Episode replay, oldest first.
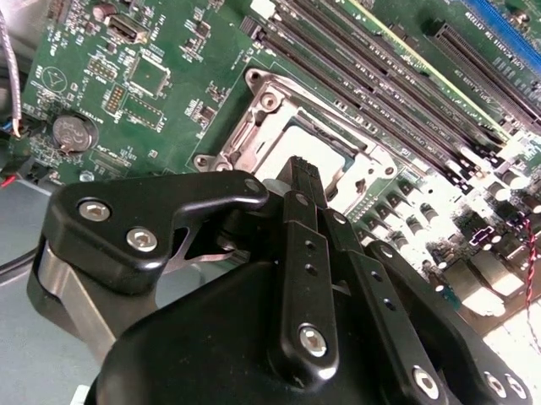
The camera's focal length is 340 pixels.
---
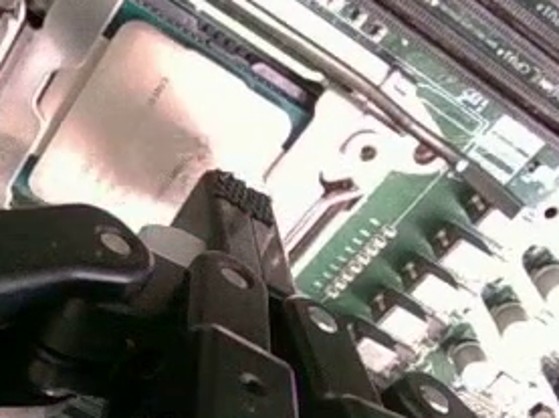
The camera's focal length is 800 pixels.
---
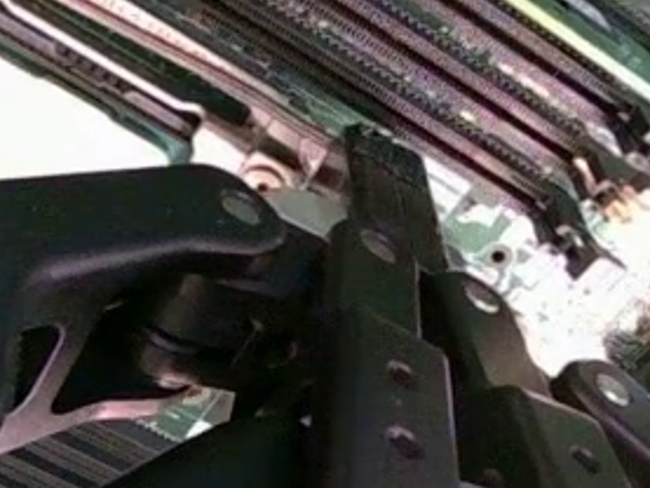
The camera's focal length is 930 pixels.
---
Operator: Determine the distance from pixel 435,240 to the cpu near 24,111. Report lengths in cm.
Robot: Somewhere around 7.1 centimeters.
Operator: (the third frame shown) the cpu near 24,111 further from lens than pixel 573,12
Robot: Yes.
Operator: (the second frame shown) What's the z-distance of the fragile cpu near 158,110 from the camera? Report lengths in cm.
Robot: 15.4 centimeters, roughly.
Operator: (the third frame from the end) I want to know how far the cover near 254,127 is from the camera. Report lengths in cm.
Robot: Maybe 17.8 centimeters.
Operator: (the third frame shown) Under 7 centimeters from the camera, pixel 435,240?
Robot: No.
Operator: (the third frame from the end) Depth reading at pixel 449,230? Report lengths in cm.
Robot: Approximately 22.1 centimeters.
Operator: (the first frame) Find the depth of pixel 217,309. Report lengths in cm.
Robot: Maybe 6.9 centimeters.
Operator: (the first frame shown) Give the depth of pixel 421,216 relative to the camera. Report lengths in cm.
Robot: Its depth is about 21.4 centimeters.
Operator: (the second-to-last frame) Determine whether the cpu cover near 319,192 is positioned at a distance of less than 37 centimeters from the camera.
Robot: Yes.
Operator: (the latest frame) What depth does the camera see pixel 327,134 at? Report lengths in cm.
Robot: Roughly 16.0 centimeters from the viewpoint.
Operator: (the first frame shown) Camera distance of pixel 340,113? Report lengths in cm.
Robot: Somewhere near 18.0 centimeters.
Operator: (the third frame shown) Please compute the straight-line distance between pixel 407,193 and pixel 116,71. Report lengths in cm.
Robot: It comes to 5.1 centimeters.
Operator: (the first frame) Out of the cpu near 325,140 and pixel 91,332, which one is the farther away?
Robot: Farther: the cpu near 325,140
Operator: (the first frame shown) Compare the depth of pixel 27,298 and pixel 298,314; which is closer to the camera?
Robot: It looks like pixel 298,314 is nearer.
